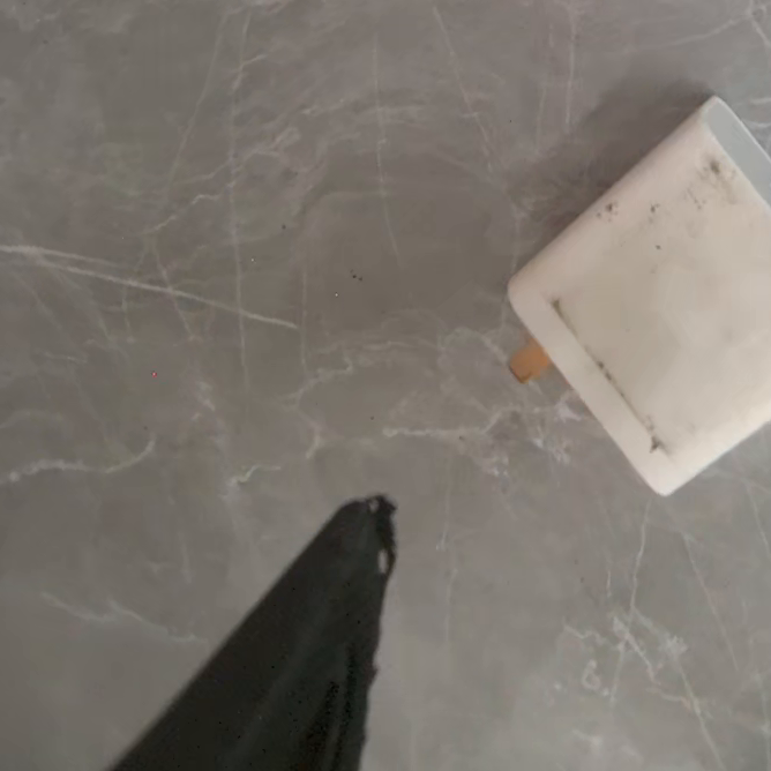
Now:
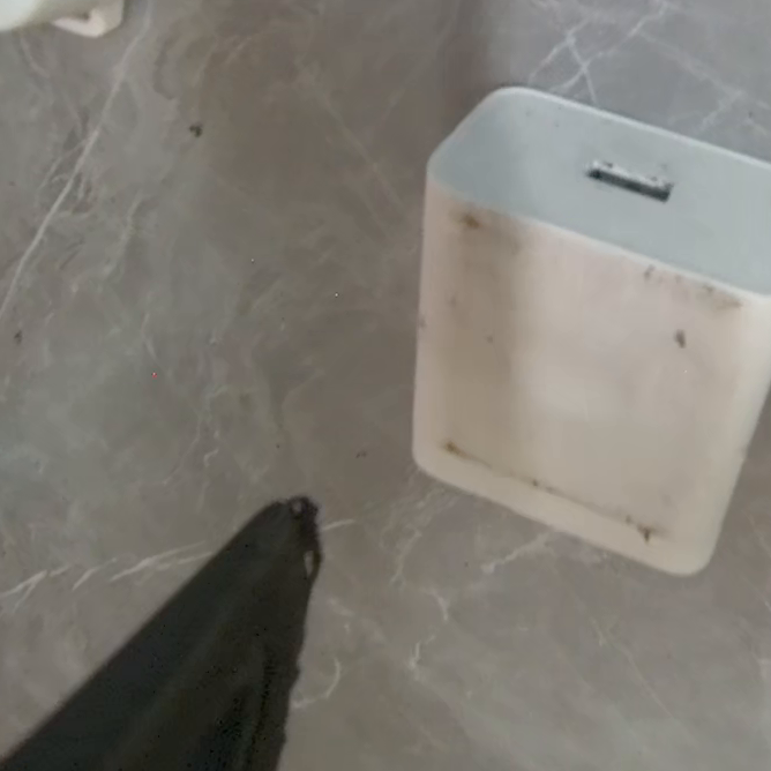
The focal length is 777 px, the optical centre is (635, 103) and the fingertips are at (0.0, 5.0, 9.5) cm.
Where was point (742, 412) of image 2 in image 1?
out of view
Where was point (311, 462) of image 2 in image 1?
[302, 256]
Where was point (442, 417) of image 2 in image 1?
[571, 279]
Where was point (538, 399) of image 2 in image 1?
[659, 306]
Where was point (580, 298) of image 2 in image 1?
[747, 258]
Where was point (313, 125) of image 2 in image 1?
[548, 24]
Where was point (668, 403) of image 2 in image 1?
[750, 361]
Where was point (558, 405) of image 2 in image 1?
[670, 318]
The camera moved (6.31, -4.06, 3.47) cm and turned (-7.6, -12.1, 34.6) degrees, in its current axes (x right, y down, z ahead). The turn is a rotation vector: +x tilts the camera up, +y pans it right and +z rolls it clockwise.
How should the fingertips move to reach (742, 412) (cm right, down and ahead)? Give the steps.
In image 1: out of view, so can't triangulate
Depth by eye ≈ 10.6 cm
Right of the camera ≈ 1.5 cm
Down from the camera ≈ 4.0 cm
From the fingertips = (right, down, depth) - fingertips = (1.5, 4.0, 10.6) - (0.0, 5.0, 9.5) = (1.5, -1.0, 1.1) cm
Between the fingers? maybe
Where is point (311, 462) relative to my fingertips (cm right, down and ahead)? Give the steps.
In image 1: (302, 256)
Lens distortion: small
Without the rotation = (302, 256) rotated by (7.6, 12.1, -34.6) degrees = (583, 254)
Shift in x = 583 - 311 = 272 px
Pixels from centre = 583 - 635 = -52 px
Depth = (focal length × move right - pixels from centre × move ahead) / shift = (777 × 6.31 - (-52) × 3.47) / 272 = (4902.87 - (-180.44)) / 272 = 5083.31 / 272 = 18.7 cm
Right of the camera ≈ -7.8 cm
Down from the camera ≈ 8.1 cm
From the fingertips = (right, down, depth) - fingertips = (-7.8, 8.1, 18.7) - (0.0, 5.0, 9.5) = (-7.8, 3.1, 9.2) cm
Between the fingers? no
